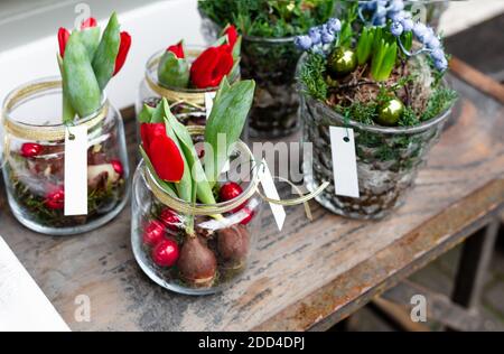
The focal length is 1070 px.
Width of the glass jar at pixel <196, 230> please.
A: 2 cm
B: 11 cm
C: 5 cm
B: 11 cm
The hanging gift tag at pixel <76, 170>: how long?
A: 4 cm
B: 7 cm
B: 7 cm
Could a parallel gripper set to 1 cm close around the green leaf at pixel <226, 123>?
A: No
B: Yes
A: No
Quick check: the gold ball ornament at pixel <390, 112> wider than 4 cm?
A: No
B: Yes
A: No
